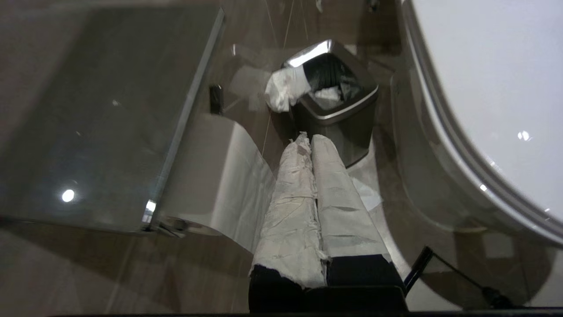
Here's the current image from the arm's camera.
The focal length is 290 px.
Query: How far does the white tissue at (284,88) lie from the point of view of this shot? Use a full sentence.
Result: From where the picture was taken, the white tissue at (284,88) is about 66.1 cm away.
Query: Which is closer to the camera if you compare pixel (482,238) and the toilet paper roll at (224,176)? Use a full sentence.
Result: The nearer to the camera, of pixel (482,238) and the toilet paper roll at (224,176), is the toilet paper roll at (224,176).
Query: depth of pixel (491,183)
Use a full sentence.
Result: As far as I can tell, pixel (491,183) is 38.6 cm from the camera.
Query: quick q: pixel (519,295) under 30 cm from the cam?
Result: No
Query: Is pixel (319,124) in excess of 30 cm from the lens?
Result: Yes
